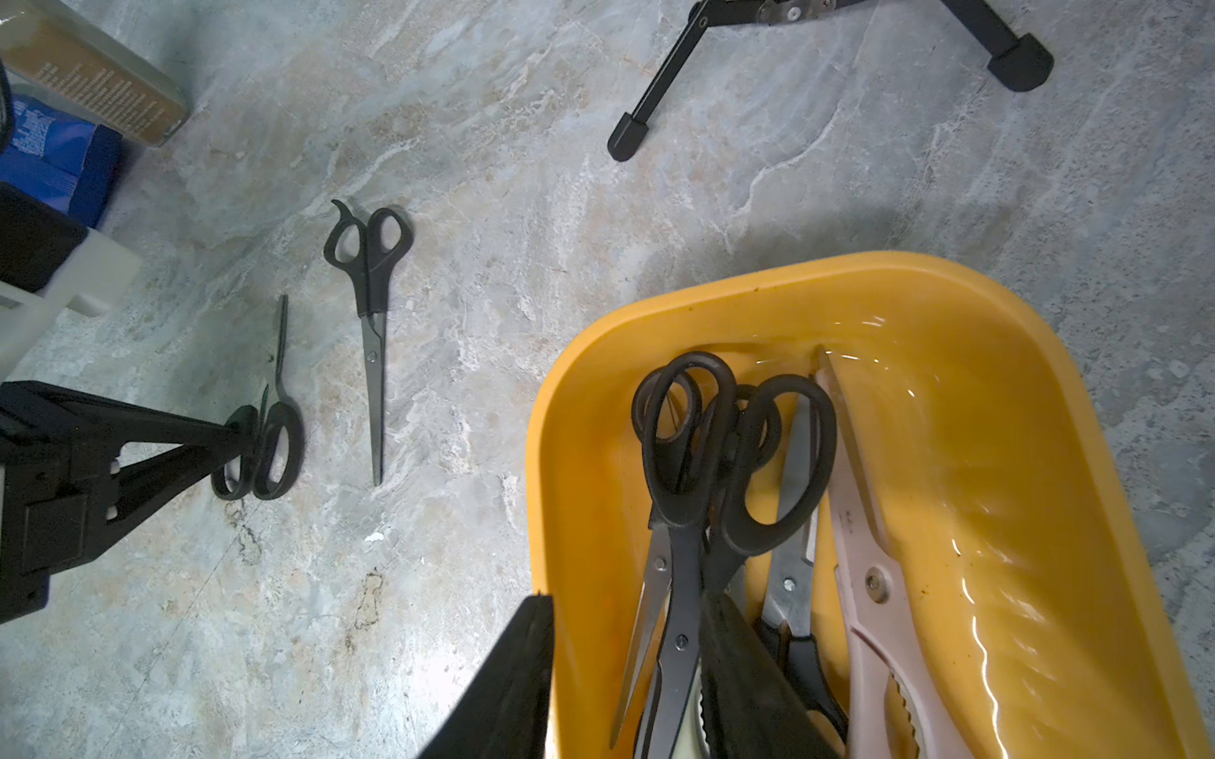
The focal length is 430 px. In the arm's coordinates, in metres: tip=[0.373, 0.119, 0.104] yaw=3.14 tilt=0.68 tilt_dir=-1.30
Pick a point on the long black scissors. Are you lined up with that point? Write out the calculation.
Long black scissors: at (702, 565)
Going straight down, the gripper lands at: (660, 550)
Gap right in the picture ~ 0.016 m
Gap up in the picture ~ -0.004 m
Picture right, in the arm's axes = (cos(yaw), sin(yaw)) = (cos(3.14), sin(3.14)) = (-1.000, 0.002)
Picture up, in the arm's axes = (-sin(yaw), cos(yaw)) = (-0.002, -1.000)
Move = gap right * picture right + gap up * picture up = 0.016 * (-1.000, 0.002) + (-0.004) * (-0.002, -1.000) = (-0.016, 0.004) m
New position = tip + move = (0.373, 0.119) + (-0.016, 0.004) = (0.357, 0.123) m
Length of the move = sqrt((-0.016)**2 + 0.004**2) = 0.016 m
Lined up (within 0.02 m)? 0.016 < 0.02, so yes
